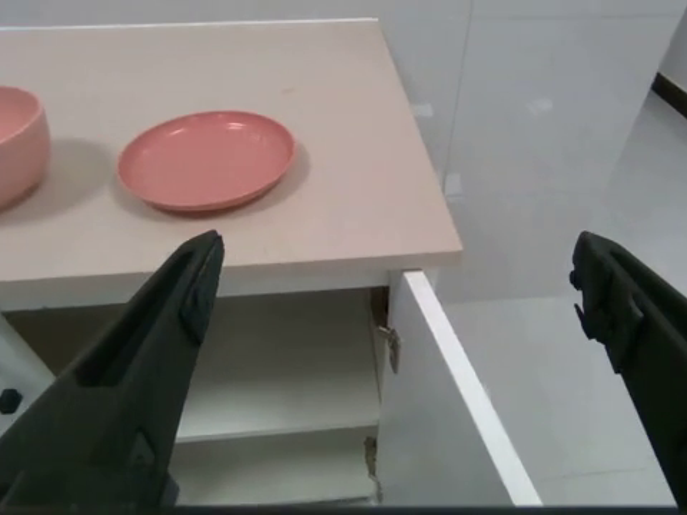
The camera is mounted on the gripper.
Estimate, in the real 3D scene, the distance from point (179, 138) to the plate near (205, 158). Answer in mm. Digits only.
45
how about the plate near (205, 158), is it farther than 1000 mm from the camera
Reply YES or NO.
NO.
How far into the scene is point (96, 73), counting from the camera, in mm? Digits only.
650
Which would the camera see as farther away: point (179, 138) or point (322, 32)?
point (322, 32)
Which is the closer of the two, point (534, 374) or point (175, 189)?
point (175, 189)
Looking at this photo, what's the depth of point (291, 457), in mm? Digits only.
882
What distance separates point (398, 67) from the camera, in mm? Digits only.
868
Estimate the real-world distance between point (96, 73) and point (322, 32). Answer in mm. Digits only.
340
